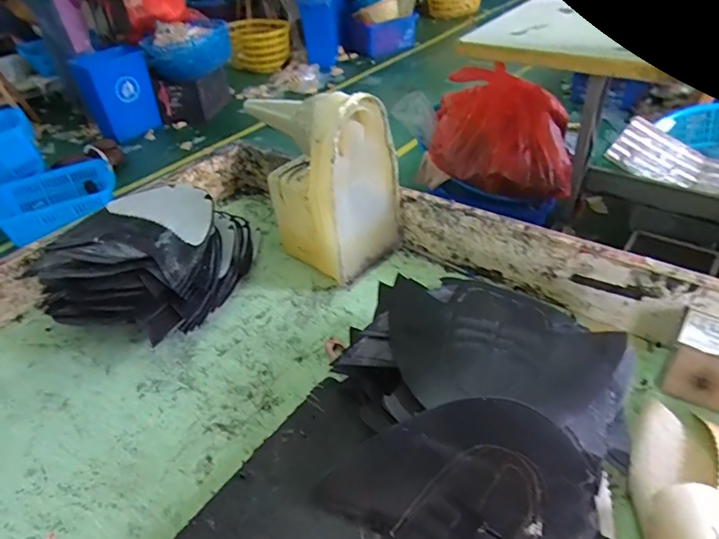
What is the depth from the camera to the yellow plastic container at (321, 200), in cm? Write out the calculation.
Edges: (297, 100), (349, 285)
Actual span across the view: about 22.4 cm
Apparent span = sqrt((349 - 297)^2 + (285 - 100)^2) = 192 px
Focal length: about 480 px
Depth = focal length * actual span / apparent span = 480 * 22.4 / 192 = 56.0 cm
